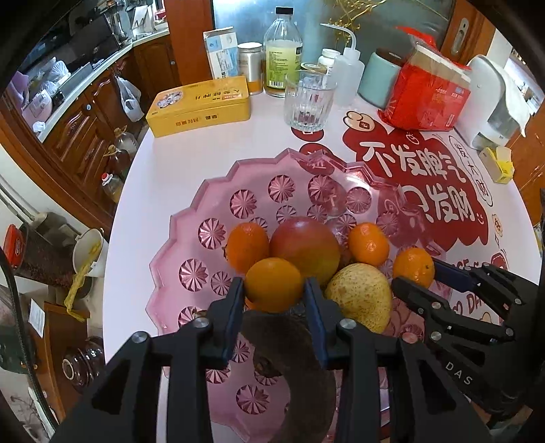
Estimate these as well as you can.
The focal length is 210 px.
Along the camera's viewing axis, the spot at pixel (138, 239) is 23.5 centimetres out.
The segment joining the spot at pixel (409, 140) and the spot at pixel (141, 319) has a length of 54.0 centimetres.
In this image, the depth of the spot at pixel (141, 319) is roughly 19.4 centimetres.
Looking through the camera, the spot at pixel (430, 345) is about 7.6 centimetres away.
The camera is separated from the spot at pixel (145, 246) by 23.1 centimetres.
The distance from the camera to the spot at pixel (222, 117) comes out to 31.1 centimetres.
